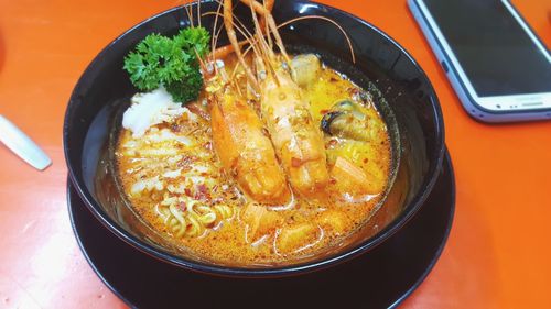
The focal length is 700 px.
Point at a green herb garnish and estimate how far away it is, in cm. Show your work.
Position in the image: (170, 63)
Edge pixels: (128, 73), (207, 52)
Apparent span = √((207 - 128)² + (73 - 52)²) = 82 px
Real span ≈ 5.3 cm
Distance from the camera = focal length · real span / apparent span = 700 · 5.3 / 82 = 45.2 cm
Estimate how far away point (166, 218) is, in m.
0.415
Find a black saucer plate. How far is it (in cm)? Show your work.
Position in the image: (299, 290)
Edge pixels: (97, 274), (438, 257)
Apparent span = √((438 - 97)² + (274 - 257)²) = 341 px
Real span ≈ 19.2 cm
Distance from the camera = focal length · real span / apparent span = 700 · 19.2 / 341 = 39.4 cm
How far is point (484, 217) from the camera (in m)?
0.453
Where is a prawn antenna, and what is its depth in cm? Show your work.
Position in the image: (327, 20)
Edge pixels: (288, 20), (353, 47)
Apparent span = √((353 - 288)² + (47 - 20)²) = 70 px
Real span ≈ 4.7 cm
Distance from the camera = focal length · real span / apparent span = 700 · 4.7 / 70 = 47.0 cm
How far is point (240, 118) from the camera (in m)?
0.449
